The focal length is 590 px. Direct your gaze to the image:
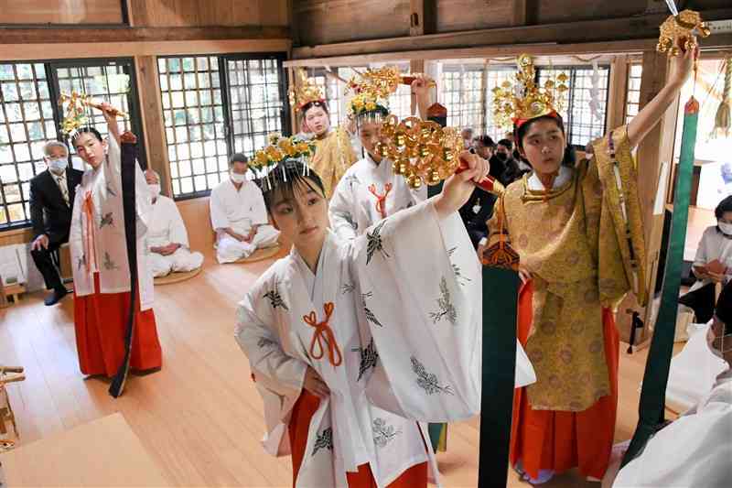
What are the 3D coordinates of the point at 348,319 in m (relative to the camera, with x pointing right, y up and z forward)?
(-0.06, -0.25, 1.96)

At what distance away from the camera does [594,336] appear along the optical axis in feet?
8.89

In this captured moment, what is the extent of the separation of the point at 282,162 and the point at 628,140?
1464mm

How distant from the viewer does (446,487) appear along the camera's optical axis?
9.43ft

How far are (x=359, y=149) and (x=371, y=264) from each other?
4.24 m

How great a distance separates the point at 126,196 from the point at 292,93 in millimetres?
2019

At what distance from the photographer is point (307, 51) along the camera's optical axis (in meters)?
7.27

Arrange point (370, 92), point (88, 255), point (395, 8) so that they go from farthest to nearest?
point (395, 8), point (88, 255), point (370, 92)

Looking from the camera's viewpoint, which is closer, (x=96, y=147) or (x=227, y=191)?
(x=96, y=147)

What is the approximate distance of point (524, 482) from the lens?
2.90 m

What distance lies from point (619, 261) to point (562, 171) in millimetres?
467

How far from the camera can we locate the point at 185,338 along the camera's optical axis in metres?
4.78

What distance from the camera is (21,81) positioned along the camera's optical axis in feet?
19.9

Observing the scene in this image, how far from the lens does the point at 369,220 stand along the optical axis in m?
3.46

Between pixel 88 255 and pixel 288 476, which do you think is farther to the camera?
pixel 88 255

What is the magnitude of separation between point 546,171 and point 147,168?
5532mm

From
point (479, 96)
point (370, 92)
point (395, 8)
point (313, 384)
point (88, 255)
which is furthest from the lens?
point (479, 96)

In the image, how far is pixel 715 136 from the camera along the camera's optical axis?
2.75m

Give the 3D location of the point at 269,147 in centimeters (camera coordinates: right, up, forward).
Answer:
(-32, 31, 194)

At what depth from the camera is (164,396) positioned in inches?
154

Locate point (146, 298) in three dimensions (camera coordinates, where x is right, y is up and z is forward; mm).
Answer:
(-1503, -377, 4074)

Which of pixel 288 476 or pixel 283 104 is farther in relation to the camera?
pixel 283 104

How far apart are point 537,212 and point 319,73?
18.3 ft
